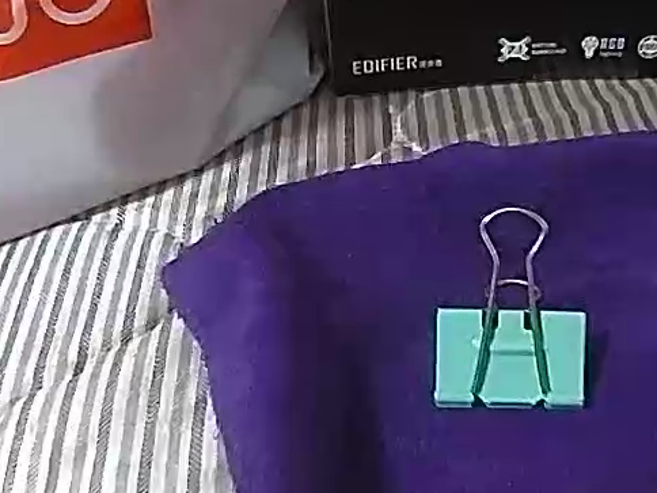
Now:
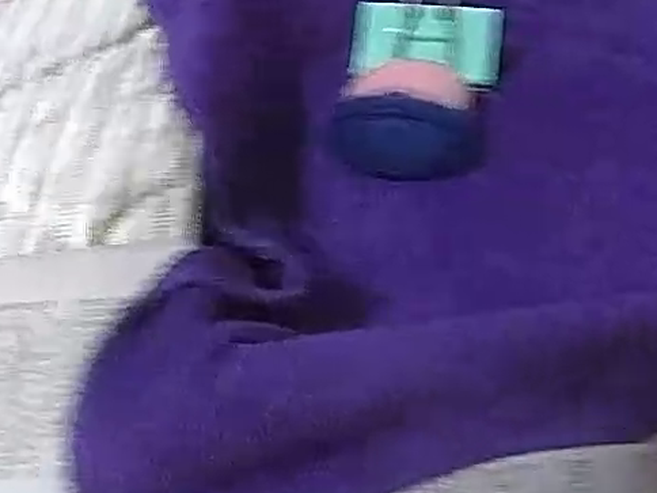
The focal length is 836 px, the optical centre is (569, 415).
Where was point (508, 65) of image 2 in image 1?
[595, 370]
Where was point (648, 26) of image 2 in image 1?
out of view
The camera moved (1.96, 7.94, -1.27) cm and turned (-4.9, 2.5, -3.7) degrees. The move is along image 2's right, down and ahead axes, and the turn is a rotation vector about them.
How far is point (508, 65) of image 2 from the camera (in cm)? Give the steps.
Same point in image 1: (595, 370)
Lens distortion: too large to triangulate
Depth by eye ~ 25.6 cm
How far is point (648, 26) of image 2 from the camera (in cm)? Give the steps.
Same point in image 1: out of view, so can't triangulate
Depth by eye ~ 28.2 cm
